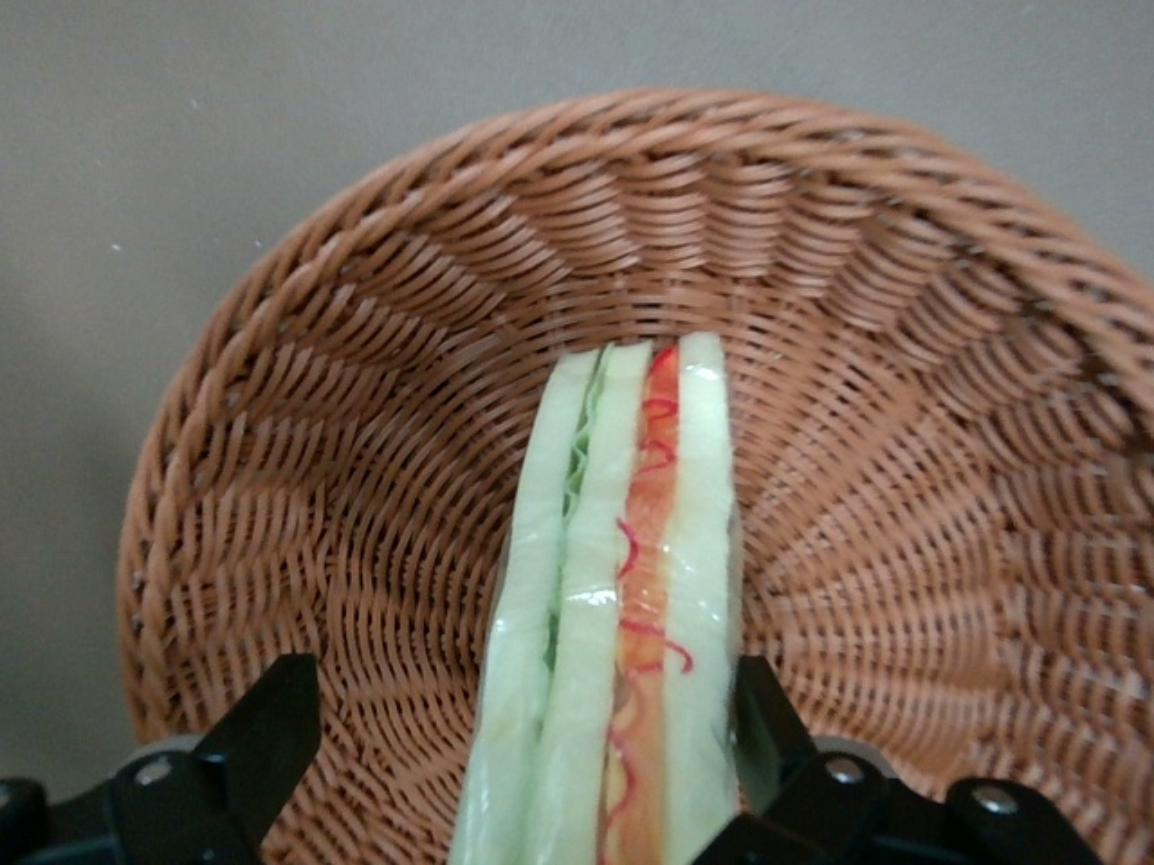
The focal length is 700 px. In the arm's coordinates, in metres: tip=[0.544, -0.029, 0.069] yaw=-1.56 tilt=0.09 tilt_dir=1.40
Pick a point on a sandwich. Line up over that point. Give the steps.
Sandwich: pixel (613, 631)
Spot straight below the gripper: (530, 665)
Gap right in the image ~ 0.020 m
Gap up in the image ~ 0.016 m
Image right, in the arm's axes = (cos(yaw), sin(yaw)) = (cos(-1.56), sin(-1.56)) = (0.011, -1.000)
Image up, in the arm's axes = (-sin(yaw), cos(yaw)) = (1.000, 0.011)
Move = gap right * image right + gap up * image up = 0.020 * (0.011, -1.000) + 0.016 * (1.000, 0.011) = (0.016, -0.020) m
New position = tip + move = (0.544, -0.029) + (0.016, -0.020) = (0.560, -0.049) m
Length of the move = sqrt(0.016**2 + (-0.020)**2) = 0.026 m
Lined up already (within 0.02 m)? 0.026 >= 0.02, so no
